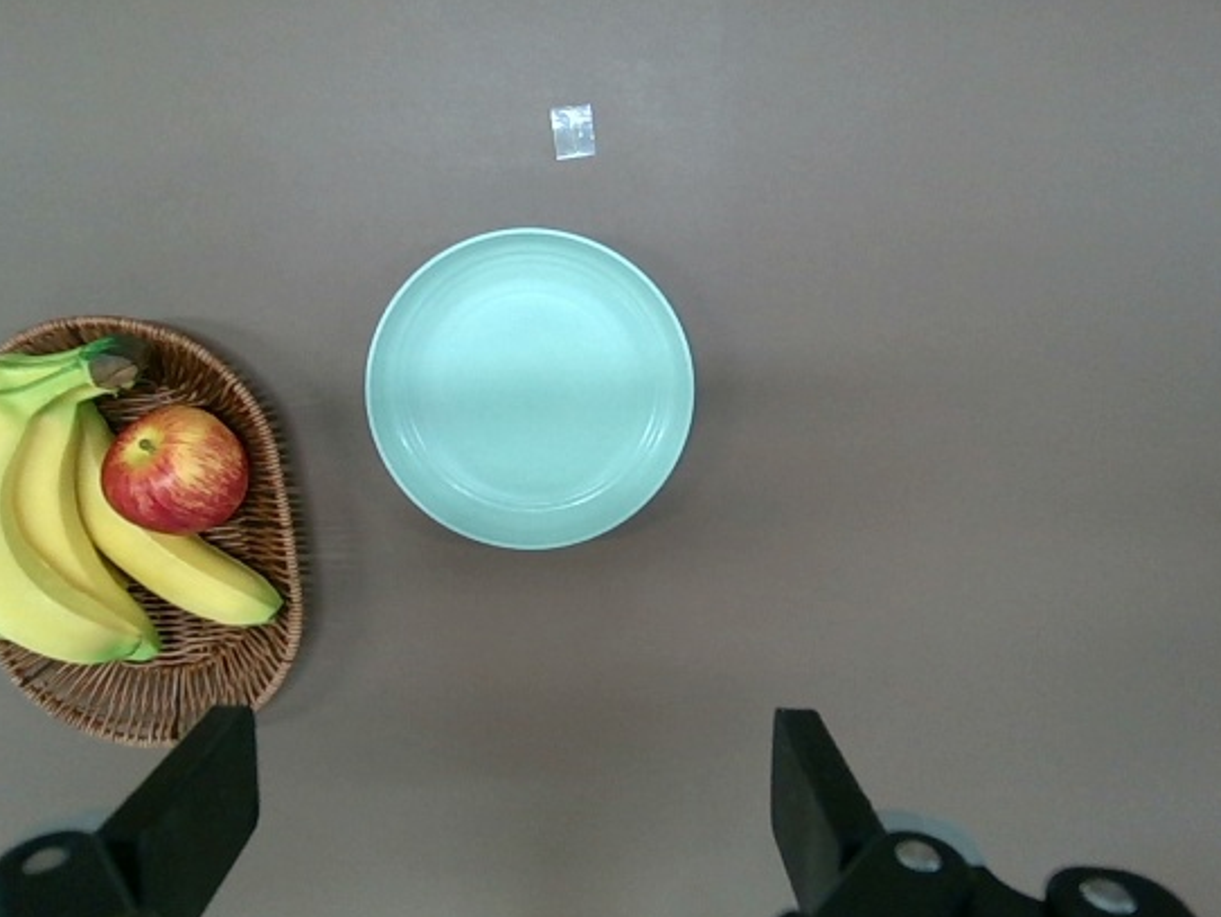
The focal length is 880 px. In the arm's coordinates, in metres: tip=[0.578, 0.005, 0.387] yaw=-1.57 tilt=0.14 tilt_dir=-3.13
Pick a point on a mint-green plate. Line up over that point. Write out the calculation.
Mint-green plate: at (528, 370)
Going straight down, the gripper lands at: (554, 358)
Error right in the picture ≈ -0.016 m
Error up in the picture ≈ -0.008 m
Picture right, in the arm's axes = (cos(yaw), sin(yaw)) = (cos(-1.57), sin(-1.57)) = (0.001, -1.000)
Picture up, in the arm's axes = (-sin(yaw), cos(yaw)) = (1.000, 0.001)
Move = error right × picture right + error up × picture up = -0.016 × (0.001, -1.000) + (-0.008) × (1.000, 0.001) = (-0.008, 0.016) m
Target = tip + move = (0.578, 0.005) + (-0.008, 0.016) = (0.570, 0.021) m
Length of the move = √((-0.008)² + 0.016²) = 0.018 m
Lined up before the move (within 0.02 m)? 0.018 < 0.02, so yes
